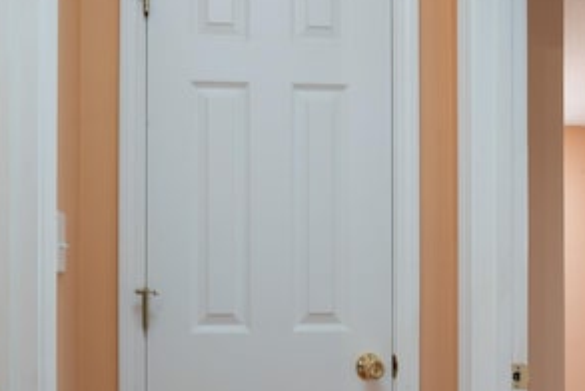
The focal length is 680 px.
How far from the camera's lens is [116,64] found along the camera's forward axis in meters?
1.78

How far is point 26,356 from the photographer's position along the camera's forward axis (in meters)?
1.21

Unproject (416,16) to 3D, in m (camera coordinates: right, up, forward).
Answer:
(0.33, 0.48, 1.90)

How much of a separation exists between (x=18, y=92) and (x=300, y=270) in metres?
0.87

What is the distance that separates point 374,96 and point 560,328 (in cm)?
138

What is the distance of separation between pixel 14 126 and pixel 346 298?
38.1 inches

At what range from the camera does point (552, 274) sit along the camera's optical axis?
265cm

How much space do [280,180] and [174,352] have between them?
1.77 feet

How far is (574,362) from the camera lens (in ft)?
20.0

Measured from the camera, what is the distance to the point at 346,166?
1864mm

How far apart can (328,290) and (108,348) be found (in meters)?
0.60

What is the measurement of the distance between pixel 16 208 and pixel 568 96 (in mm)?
4932

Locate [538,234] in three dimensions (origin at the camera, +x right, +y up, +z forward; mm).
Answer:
(941, -156, 2647)

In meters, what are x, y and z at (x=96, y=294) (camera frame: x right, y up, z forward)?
(-0.51, -0.26, 1.72)

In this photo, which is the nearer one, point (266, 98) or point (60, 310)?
point (60, 310)

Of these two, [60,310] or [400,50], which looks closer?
[60,310]

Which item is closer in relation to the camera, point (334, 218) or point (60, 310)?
point (60, 310)

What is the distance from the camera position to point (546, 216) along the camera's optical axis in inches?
105

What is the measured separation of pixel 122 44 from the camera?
1.78 meters

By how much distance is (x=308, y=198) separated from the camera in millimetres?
1845

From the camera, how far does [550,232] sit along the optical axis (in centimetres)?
265
